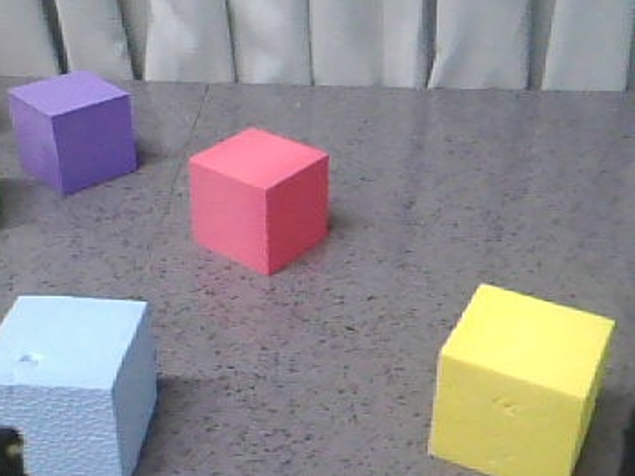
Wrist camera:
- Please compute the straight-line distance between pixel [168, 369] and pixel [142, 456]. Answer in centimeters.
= 6.0
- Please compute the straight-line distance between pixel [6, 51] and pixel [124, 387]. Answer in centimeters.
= 50.1
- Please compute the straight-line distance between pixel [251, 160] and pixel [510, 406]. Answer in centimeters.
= 22.8
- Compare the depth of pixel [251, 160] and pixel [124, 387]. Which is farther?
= pixel [251, 160]
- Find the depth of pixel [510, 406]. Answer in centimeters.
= 37.6
